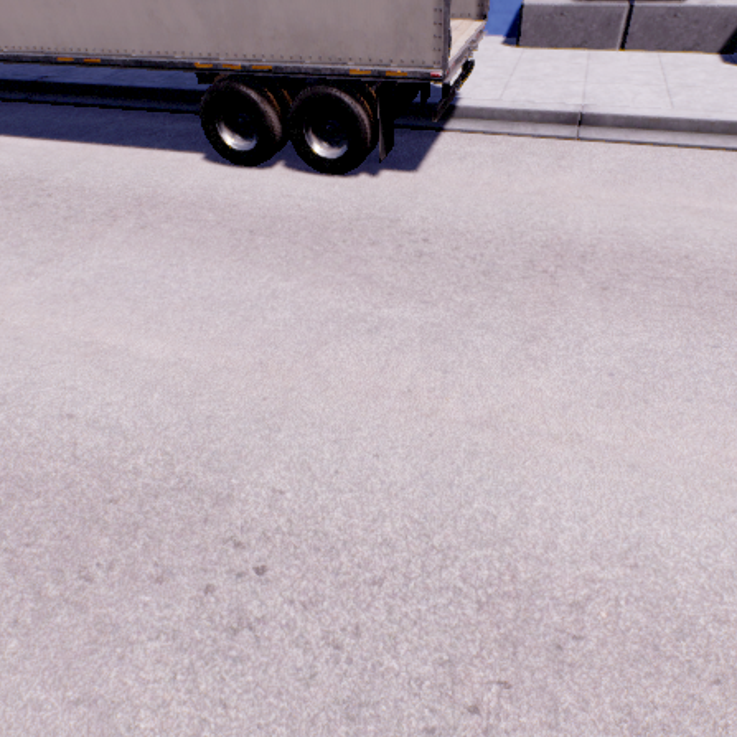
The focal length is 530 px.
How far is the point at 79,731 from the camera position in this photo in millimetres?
2522

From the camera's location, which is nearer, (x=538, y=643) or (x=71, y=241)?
(x=538, y=643)

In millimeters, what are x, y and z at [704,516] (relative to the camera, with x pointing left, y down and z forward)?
(-1977, 867, 3047)

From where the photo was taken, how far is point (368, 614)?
2.80m

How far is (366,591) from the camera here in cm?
288

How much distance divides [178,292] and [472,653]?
13.1ft

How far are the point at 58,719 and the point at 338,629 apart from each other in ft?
4.36

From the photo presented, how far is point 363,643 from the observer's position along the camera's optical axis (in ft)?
8.84

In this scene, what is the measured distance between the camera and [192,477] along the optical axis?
3.51 meters

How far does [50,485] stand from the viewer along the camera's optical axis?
354 cm

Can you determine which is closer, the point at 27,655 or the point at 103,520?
the point at 27,655

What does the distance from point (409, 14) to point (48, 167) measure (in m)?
5.56

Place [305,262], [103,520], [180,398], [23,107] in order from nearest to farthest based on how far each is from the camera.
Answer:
1. [103,520]
2. [180,398]
3. [305,262]
4. [23,107]

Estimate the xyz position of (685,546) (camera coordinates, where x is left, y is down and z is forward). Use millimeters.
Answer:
(-1782, 996, 2926)

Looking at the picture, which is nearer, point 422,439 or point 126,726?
point 126,726

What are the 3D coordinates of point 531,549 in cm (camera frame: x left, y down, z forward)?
(-93, 102, 298)

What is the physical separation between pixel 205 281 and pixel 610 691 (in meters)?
4.54

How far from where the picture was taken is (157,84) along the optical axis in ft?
31.3

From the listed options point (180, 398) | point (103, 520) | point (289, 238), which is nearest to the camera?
point (103, 520)

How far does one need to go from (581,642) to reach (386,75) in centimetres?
565

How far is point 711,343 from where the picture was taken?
13.5ft

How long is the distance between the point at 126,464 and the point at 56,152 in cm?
667

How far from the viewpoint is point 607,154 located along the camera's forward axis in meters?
6.94
